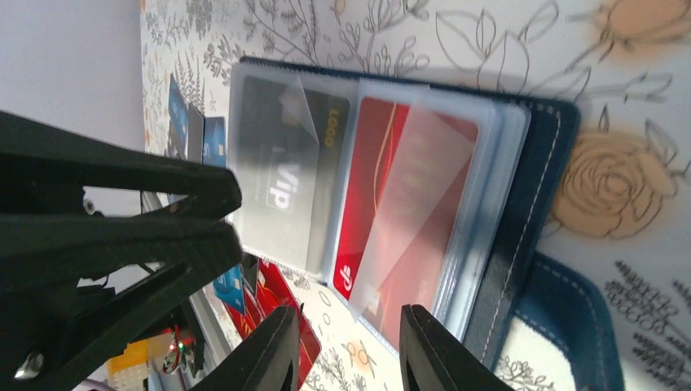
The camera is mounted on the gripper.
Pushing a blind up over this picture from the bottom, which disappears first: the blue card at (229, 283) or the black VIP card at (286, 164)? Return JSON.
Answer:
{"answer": "the blue card"}
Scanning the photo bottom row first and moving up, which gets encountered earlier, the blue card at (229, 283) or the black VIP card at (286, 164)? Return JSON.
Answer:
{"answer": "the blue card"}
